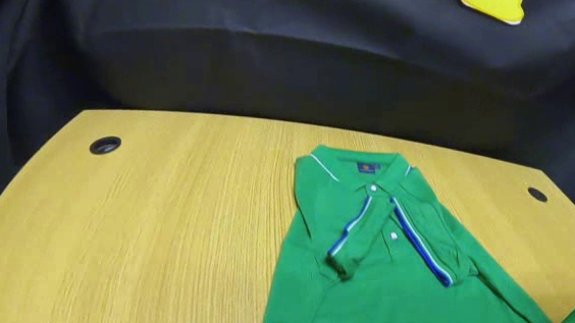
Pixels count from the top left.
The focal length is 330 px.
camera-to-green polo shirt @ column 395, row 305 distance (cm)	25.3
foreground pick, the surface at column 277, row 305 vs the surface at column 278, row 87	surface at column 277, row 305
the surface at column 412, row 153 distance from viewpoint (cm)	56.6
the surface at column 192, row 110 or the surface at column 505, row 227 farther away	surface at column 192, row 110
